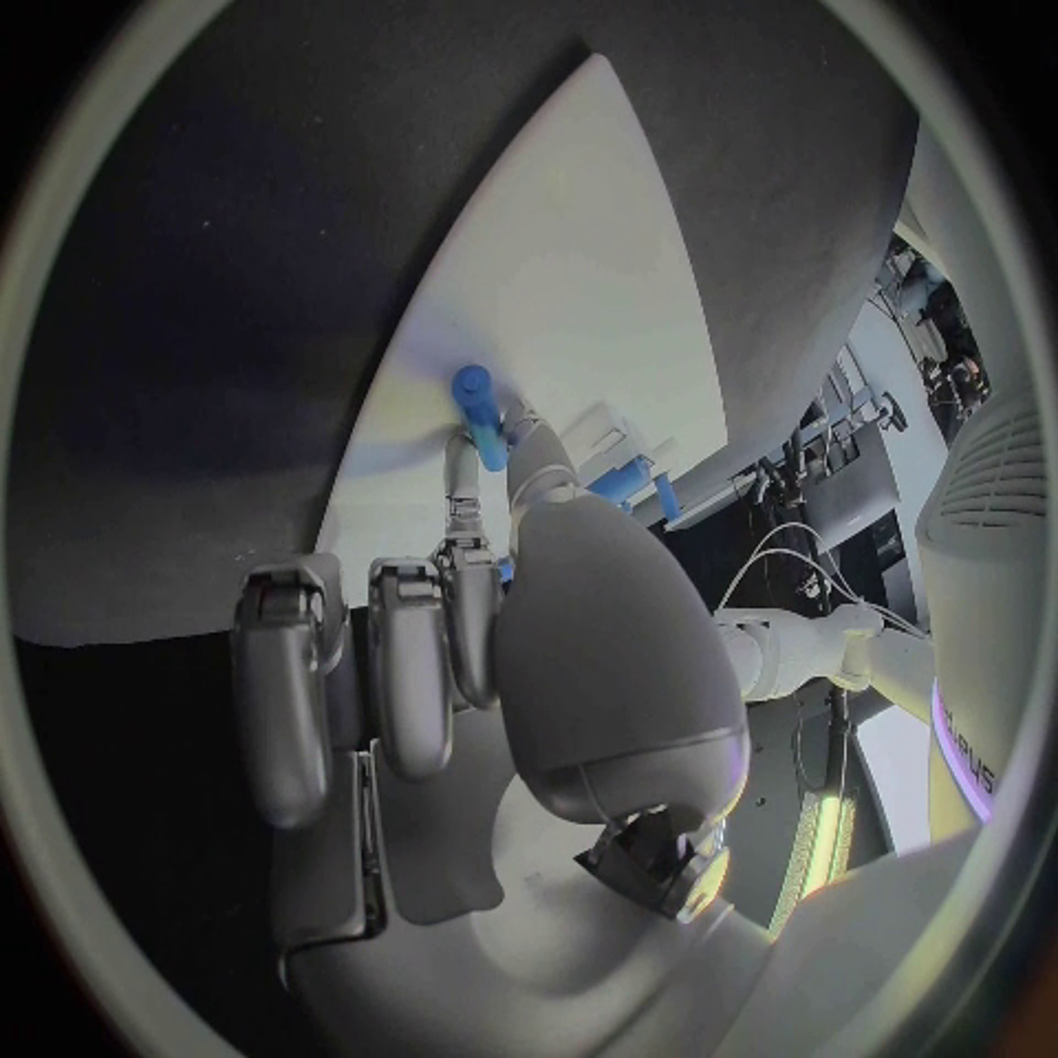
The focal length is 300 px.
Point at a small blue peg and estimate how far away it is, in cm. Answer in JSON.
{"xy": [474, 395], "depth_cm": 10.1}
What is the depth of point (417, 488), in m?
0.16
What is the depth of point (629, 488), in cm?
19.0
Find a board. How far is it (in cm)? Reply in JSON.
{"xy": [574, 245], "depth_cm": 7.3}
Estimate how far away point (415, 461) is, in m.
0.14
